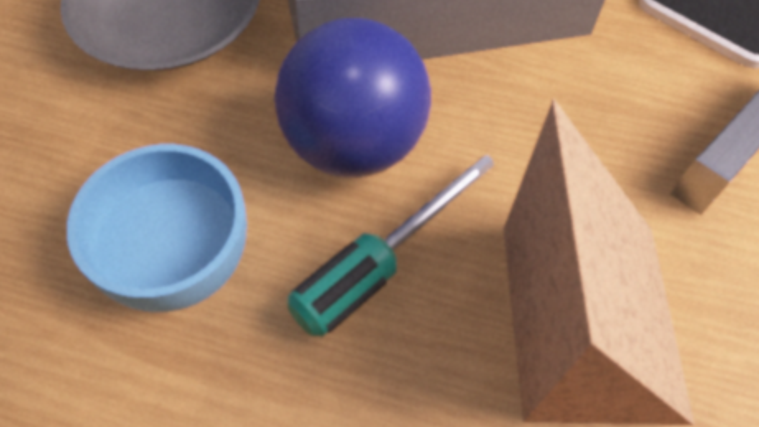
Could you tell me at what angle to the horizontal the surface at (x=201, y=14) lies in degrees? 0
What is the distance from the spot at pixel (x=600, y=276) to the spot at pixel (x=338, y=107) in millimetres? 114
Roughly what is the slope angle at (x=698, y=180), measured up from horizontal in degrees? 90
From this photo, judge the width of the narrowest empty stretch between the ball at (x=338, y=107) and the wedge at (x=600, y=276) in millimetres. 46
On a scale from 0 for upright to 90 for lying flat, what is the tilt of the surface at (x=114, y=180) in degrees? 3
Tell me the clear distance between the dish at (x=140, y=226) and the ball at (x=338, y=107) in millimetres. 27
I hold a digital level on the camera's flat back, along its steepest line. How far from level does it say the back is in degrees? 30
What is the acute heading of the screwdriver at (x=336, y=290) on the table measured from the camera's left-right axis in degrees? 44
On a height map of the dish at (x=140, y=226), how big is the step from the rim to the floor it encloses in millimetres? 20
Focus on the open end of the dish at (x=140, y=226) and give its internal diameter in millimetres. 65
